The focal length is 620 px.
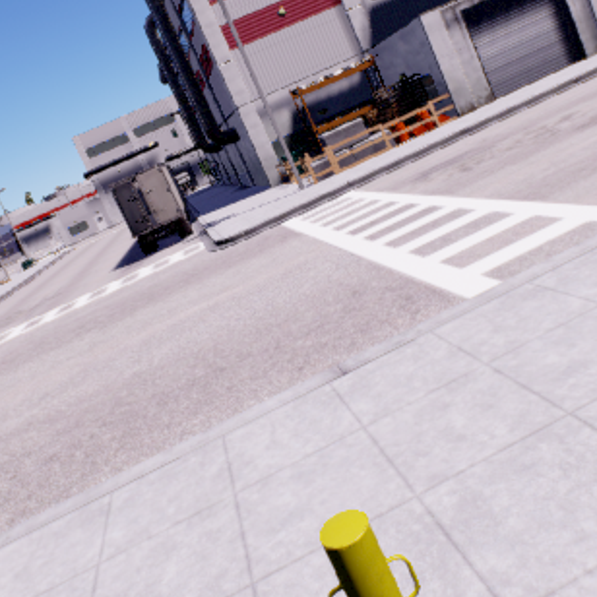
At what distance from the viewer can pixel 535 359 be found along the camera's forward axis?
19.0 feet

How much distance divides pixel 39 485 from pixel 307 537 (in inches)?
209

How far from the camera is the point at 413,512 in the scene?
4602mm

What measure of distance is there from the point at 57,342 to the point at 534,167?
14.0 m

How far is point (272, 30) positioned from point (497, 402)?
32.0m

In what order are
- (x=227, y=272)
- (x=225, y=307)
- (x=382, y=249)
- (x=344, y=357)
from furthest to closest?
(x=227, y=272)
(x=225, y=307)
(x=382, y=249)
(x=344, y=357)

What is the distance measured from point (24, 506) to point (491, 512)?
20.7 feet

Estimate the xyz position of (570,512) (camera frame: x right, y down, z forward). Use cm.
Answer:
(161, 124, 402)

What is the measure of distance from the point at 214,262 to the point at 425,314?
41.2ft

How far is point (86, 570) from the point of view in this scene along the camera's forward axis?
18.6 feet

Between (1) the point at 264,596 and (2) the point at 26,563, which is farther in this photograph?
(2) the point at 26,563

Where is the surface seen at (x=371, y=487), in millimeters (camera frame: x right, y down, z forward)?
(542, 1412, 5070)

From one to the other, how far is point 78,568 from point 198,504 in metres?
1.16

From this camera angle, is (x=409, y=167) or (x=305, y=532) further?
(x=409, y=167)

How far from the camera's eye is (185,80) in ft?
123

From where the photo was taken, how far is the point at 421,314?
340 inches

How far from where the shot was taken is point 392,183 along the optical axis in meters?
20.1

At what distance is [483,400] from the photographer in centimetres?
554

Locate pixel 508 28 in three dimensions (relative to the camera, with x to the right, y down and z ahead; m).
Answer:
(9.74, -12.65, 27.89)

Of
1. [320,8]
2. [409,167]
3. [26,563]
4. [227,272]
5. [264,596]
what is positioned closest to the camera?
[264,596]

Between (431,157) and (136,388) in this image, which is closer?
(136,388)

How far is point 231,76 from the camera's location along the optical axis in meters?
32.9

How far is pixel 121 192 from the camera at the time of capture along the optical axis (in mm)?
29189
